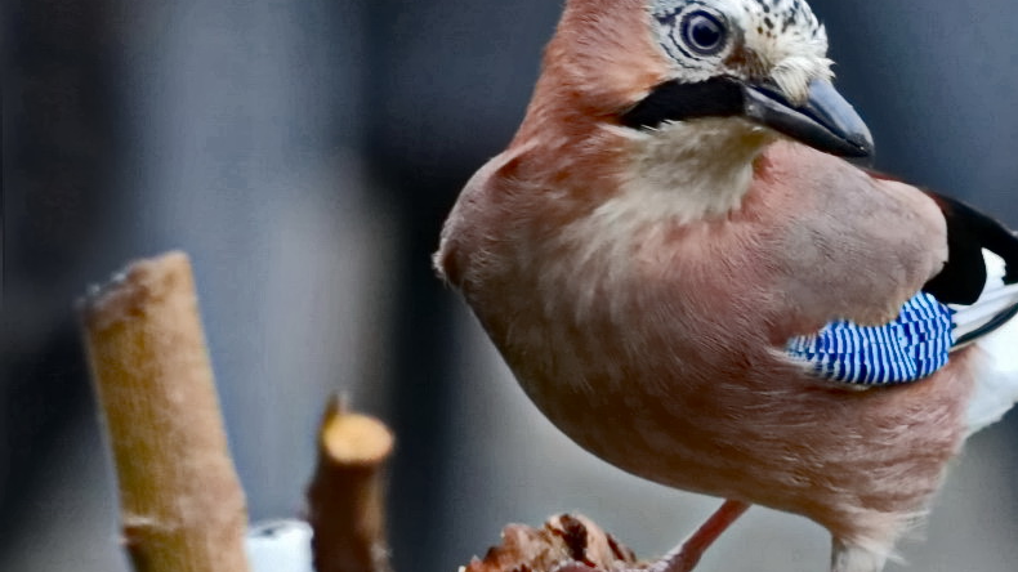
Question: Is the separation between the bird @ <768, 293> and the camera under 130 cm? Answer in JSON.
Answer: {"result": true}

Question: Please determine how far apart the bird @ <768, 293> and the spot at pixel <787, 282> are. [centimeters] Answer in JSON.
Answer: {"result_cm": 0.5}

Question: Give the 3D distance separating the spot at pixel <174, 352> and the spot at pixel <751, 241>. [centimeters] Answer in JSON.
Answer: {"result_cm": 25.6}

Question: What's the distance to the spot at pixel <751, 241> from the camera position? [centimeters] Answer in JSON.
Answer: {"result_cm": 73.8}

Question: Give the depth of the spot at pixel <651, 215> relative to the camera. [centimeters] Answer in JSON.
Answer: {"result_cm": 69.5}

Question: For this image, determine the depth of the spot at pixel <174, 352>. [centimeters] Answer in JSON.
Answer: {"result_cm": 49.3}

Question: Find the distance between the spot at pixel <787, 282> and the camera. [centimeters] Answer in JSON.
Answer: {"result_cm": 74.5}

